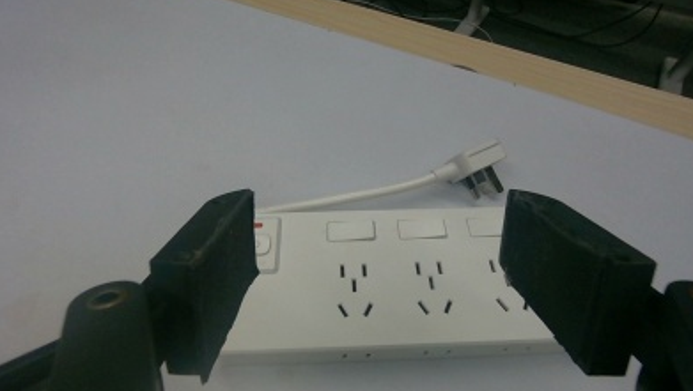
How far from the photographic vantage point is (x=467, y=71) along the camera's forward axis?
0.370m

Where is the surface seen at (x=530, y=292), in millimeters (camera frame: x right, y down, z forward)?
(43, 23, 89)

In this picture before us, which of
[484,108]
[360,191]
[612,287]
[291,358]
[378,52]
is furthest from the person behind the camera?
[378,52]

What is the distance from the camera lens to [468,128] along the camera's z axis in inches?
12.85

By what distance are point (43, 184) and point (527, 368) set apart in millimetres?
357

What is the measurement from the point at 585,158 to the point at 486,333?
189 millimetres

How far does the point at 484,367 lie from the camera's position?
0.217 m

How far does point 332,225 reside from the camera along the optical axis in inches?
9.43

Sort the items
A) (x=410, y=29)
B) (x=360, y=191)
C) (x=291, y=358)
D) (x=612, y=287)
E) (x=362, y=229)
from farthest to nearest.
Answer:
(x=410, y=29) > (x=360, y=191) > (x=362, y=229) > (x=291, y=358) > (x=612, y=287)

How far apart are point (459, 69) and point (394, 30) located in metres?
0.107

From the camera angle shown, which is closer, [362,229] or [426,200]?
[362,229]

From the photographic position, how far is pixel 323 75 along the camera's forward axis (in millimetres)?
369

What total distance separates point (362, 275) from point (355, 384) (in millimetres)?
59

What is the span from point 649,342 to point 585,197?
25.5cm

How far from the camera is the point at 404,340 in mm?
202

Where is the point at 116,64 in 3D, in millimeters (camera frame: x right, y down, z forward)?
(-231, -132, 380)

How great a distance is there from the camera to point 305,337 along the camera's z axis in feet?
0.663

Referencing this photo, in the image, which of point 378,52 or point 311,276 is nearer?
point 311,276

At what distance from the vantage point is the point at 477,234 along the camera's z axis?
0.238m

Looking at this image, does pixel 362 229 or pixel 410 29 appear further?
pixel 410 29

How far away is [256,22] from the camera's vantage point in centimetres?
42.6

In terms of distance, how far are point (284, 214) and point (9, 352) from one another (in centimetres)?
17.3

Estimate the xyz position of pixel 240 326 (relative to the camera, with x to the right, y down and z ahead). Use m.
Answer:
(-0.056, 0.070, 0.205)
